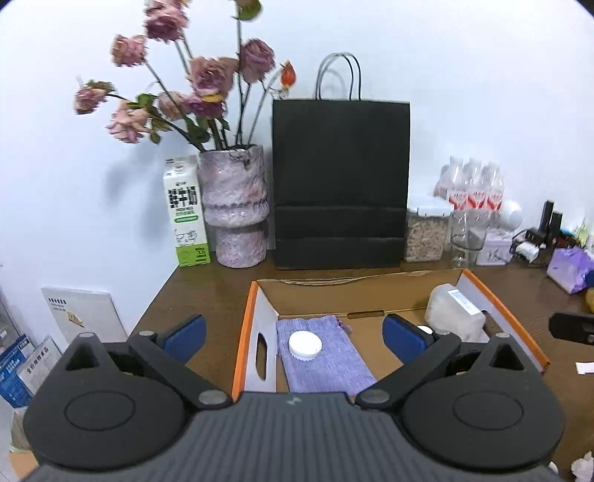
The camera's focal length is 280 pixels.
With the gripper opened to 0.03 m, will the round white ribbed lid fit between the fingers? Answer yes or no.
no
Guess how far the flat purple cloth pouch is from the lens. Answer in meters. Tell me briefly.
That's 0.320 m.
